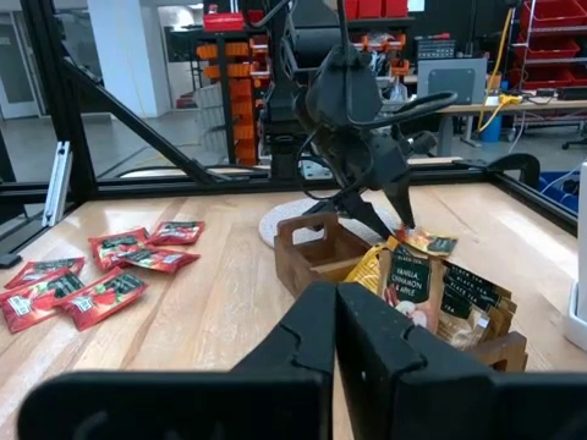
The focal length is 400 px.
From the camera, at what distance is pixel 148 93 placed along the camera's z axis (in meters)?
4.589

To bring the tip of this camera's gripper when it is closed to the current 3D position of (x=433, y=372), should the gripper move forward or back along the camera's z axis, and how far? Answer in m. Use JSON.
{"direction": "back", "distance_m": 0.051}

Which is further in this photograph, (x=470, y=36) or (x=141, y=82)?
(x=141, y=82)

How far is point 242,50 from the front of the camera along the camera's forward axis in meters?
2.591

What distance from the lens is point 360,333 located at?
0.077 m

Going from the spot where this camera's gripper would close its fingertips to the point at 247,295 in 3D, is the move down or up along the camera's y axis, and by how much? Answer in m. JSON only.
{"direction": "down", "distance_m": 0.058}

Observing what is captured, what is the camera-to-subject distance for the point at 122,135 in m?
4.493

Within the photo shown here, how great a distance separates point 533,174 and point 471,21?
319.4cm

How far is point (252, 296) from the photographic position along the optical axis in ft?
1.339

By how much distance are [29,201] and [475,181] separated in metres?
0.797

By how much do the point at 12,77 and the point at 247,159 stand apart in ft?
10.448

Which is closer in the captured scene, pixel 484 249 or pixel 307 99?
pixel 307 99

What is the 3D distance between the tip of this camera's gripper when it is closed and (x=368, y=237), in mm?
402

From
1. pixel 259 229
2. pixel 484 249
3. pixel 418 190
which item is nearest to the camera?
pixel 484 249

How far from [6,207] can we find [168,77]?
4.431m

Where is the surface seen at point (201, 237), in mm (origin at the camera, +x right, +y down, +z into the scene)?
(-126, 24, 545)

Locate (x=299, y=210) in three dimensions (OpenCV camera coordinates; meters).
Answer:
(0.009, -0.014, 0.613)

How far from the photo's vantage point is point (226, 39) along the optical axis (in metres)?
2.573

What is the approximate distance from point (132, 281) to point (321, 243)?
20.7 centimetres

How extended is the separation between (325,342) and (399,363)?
0.013m

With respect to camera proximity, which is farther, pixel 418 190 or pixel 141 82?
pixel 141 82

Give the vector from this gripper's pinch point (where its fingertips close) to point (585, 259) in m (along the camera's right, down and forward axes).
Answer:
(0.219, 0.012, 0.200)

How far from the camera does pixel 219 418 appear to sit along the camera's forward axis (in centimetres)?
3.7

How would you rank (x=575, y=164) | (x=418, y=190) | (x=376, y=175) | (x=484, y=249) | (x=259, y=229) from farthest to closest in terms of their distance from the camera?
(x=575, y=164)
(x=418, y=190)
(x=259, y=229)
(x=484, y=249)
(x=376, y=175)

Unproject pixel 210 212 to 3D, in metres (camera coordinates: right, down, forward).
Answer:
(-0.132, -0.013, 0.640)

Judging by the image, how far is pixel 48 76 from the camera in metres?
0.617

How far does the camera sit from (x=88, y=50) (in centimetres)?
446.7
